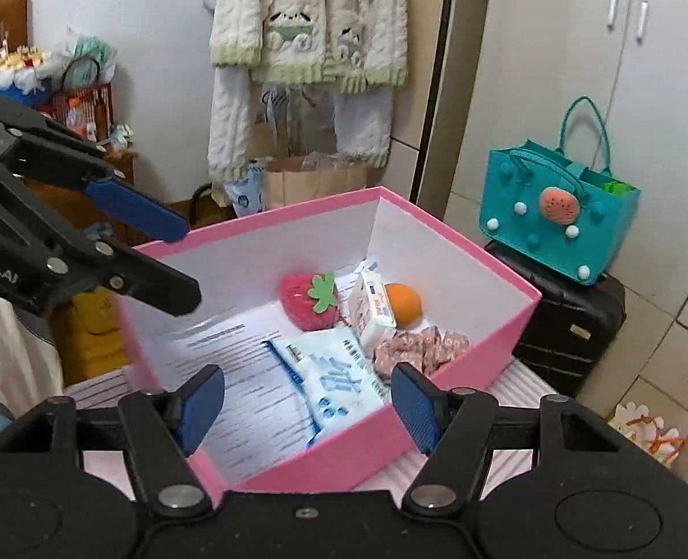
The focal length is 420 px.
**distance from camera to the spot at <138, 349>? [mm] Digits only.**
234

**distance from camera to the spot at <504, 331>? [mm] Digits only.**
303

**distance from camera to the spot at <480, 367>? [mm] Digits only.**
314

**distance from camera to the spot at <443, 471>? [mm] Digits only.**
64

